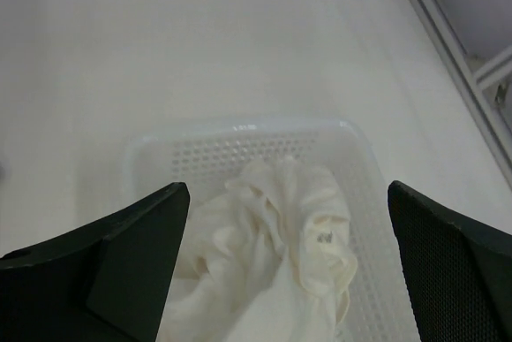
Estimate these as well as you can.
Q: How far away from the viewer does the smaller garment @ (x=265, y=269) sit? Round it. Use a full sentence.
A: From the lens, the smaller garment @ (x=265, y=269) is about 0.27 meters away.
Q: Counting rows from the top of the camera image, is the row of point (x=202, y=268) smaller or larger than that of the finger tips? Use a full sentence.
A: The row number is larger for point (x=202, y=268).
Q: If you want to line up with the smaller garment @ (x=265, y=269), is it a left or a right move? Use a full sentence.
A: With respect to the fingers, the smaller garment @ (x=265, y=269) is located on the left.
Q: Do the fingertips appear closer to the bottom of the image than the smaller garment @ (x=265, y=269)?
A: No.
